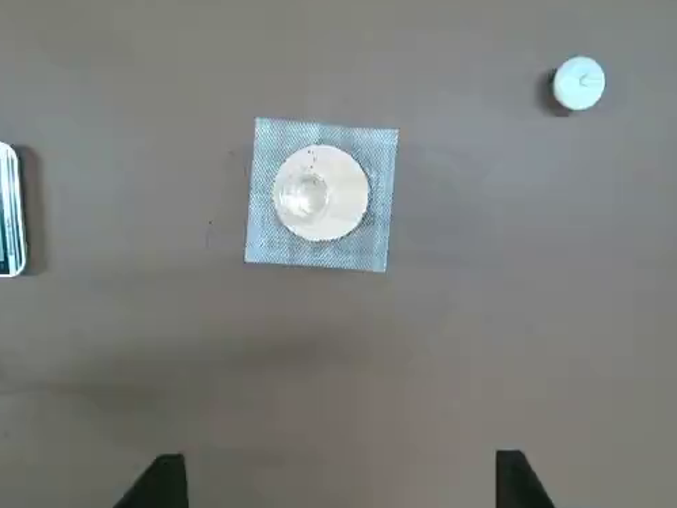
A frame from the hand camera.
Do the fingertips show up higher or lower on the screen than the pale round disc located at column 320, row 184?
Lower.
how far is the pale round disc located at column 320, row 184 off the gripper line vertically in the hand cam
Up: 94 mm.
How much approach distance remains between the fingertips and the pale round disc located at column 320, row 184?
310 mm.
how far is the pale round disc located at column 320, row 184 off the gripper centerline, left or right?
Left: 39 mm.
